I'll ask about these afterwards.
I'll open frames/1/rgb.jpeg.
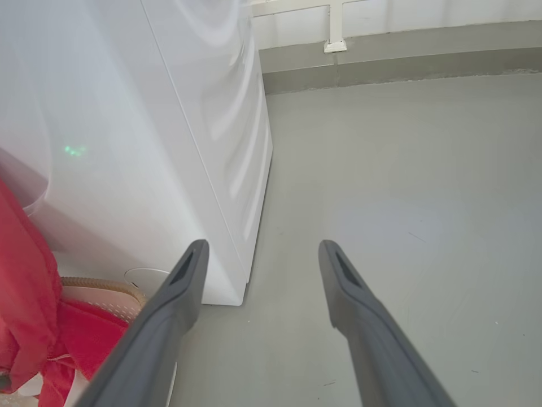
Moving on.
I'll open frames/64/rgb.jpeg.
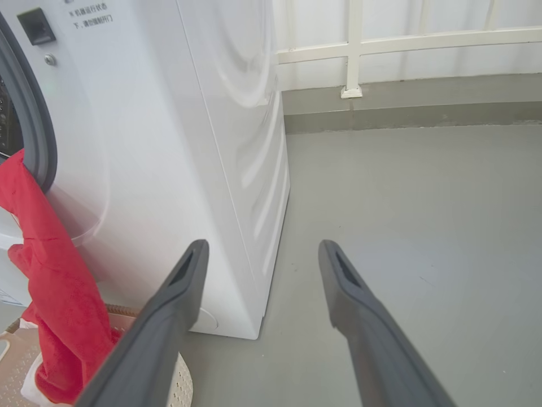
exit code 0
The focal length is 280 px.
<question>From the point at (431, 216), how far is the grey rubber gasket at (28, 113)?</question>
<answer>About 67.5 centimeters</answer>
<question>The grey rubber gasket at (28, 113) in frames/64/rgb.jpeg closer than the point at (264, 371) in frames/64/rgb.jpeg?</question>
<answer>Yep</answer>
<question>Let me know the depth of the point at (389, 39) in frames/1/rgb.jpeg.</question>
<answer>About 90.0 centimeters</answer>
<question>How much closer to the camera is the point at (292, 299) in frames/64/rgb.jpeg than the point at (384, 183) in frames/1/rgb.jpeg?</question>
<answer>7.7 centimeters</answer>
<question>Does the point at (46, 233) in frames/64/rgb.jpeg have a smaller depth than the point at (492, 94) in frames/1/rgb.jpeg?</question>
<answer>Yep</answer>
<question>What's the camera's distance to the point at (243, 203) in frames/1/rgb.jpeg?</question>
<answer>About 41.0 centimeters</answer>
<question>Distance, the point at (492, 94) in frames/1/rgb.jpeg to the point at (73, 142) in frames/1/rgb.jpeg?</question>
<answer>About 94.1 centimeters</answer>
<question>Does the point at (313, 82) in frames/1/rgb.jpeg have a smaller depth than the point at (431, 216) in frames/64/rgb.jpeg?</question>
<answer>Nope</answer>
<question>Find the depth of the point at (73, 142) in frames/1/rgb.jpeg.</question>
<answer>About 20.0 centimeters</answer>
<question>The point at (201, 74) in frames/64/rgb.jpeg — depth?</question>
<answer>About 22.2 centimeters</answer>
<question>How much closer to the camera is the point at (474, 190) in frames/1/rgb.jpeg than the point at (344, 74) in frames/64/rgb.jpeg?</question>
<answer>43.2 centimeters</answer>
